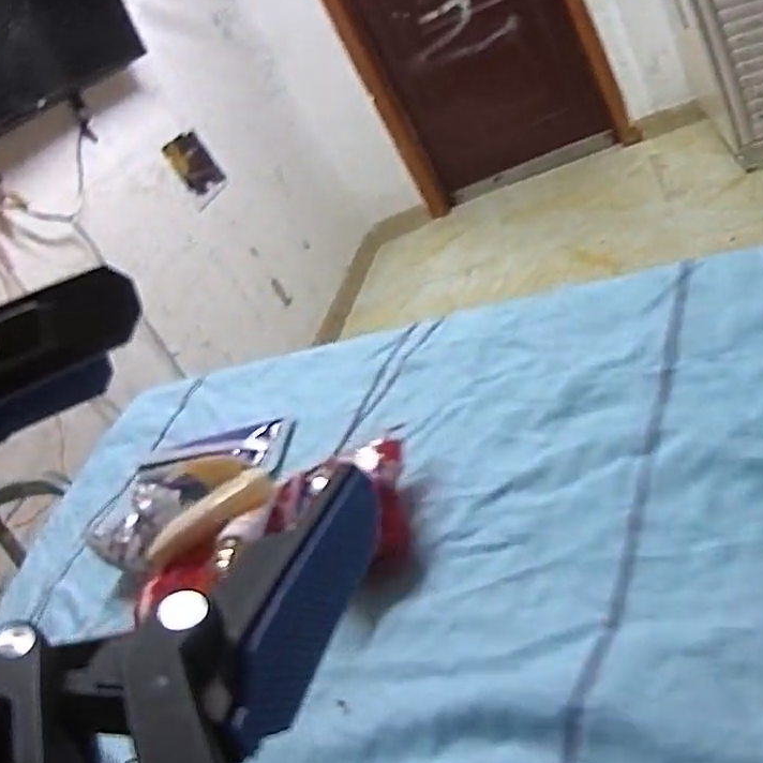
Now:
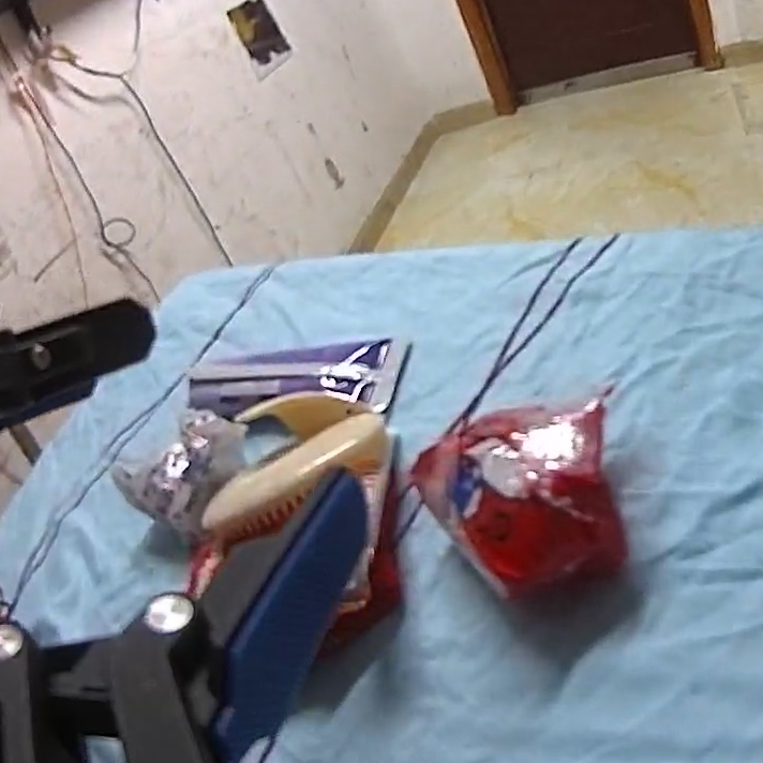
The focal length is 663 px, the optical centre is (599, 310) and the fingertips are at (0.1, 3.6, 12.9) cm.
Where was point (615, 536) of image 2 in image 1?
[406, 529]
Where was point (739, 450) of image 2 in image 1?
[502, 461]
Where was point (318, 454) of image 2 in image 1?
[219, 497]
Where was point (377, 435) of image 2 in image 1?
[259, 483]
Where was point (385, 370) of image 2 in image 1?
[275, 441]
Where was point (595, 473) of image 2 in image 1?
[394, 489]
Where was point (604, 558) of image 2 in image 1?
[394, 545]
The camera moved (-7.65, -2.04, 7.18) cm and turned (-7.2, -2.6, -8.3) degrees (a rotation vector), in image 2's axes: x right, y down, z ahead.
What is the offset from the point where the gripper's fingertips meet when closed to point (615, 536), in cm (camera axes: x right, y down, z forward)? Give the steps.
Match in image 1: (406, 529)
Lens distortion: too large to triangulate
Depth ≈ 17.0 cm
Right of the camera ≈ 0.4 cm
Down from the camera ≈ 6.0 cm
Offset = (right, down, depth) − fingertips = (0.4, 6.0, 17.0) − (0.1, 3.6, 12.9) = (0.3, 2.4, 4.1) cm
Between the fingers? no
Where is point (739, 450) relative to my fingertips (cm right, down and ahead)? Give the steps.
Match in image 1: (502, 461)
Lens distortion: small
Corrected for the turn = (502, 461) rotated by (7.2, 2.6, 8.3) degrees = (520, 362)
Disparity in x = 520 − 739 = -219 px
Pixels from centre = 520 − 599 = -79 px
Depth = (focal length × move right − pixels from centre × move ahead) ÷ disparity = (663 × (-7.65) − (-79) × 7.18) ÷ (-219) = (-5071.95 − (-567.22)) ÷ (-219) = -4504.73 ÷ (-219) = 20.6 cm
Right of the camera ≈ 4.5 cm
Down from the camera ≈ 4.5 cm
Offset = (right, down, depth) − fingertips = (4.5, 4.5, 20.6) − (0.1, 3.6, 12.9) = (4.4, 0.9, 7.7) cm
Between the fingers? no
